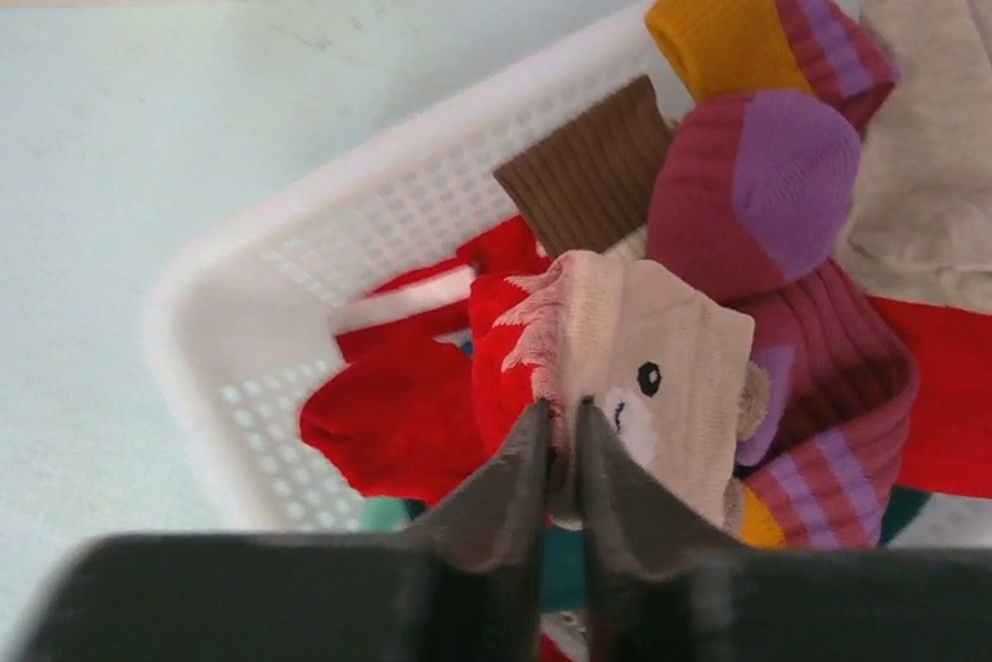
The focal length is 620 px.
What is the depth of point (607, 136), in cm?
25.3
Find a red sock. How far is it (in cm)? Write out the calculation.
Pixel: (975, 349)
Endpoints: (944, 492), (956, 309)
Apparent span = √((956 - 944)² + (492 - 309)²) = 183 px
Real span ≈ 6.9 cm
Depth = focal length · real span / apparent span = 620 · 6.9 / 183 = 23.4 cm
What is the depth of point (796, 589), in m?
0.03
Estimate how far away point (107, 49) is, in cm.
32.0
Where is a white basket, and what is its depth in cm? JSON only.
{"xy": [379, 212], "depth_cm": 25.5}
